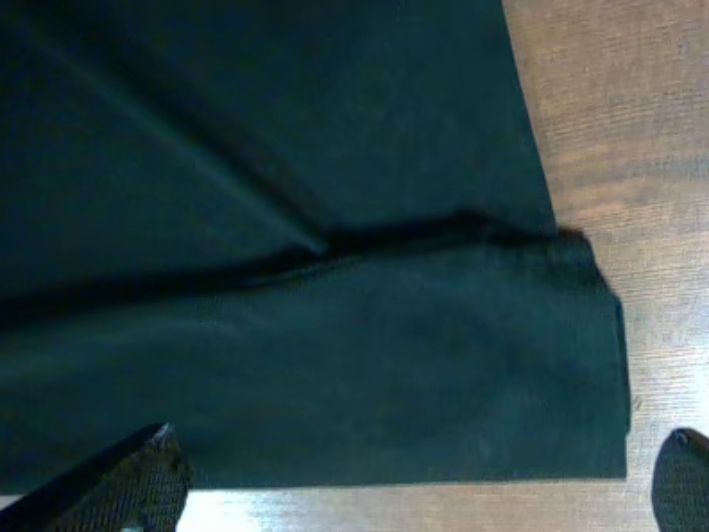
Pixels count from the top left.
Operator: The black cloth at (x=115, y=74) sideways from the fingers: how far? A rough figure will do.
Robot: Left 0.15 m
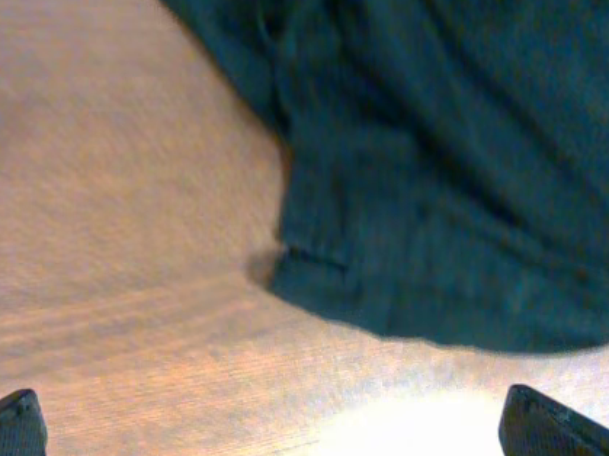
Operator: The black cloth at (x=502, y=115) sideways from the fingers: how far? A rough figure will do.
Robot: Right 0.16 m
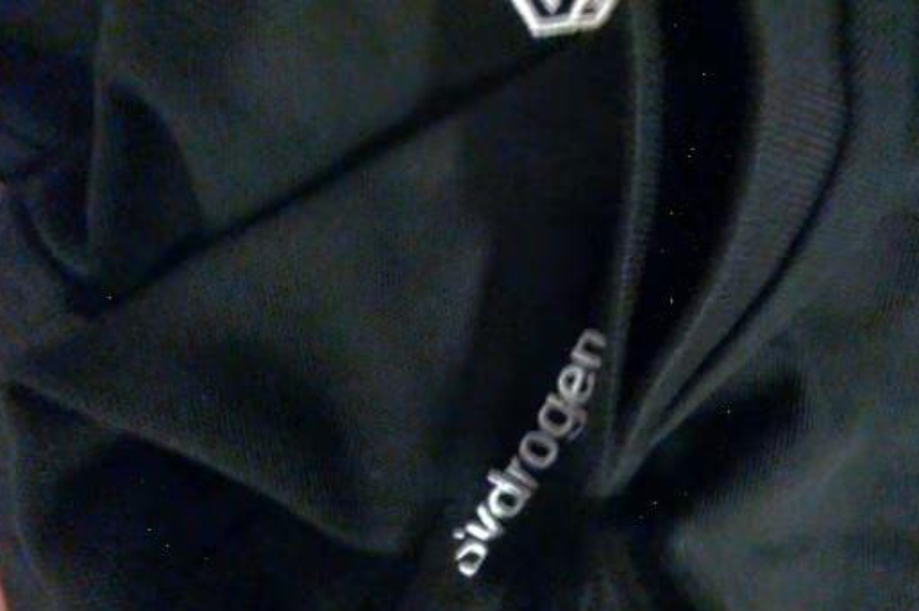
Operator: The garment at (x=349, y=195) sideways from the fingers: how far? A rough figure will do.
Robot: Left 0.04 m
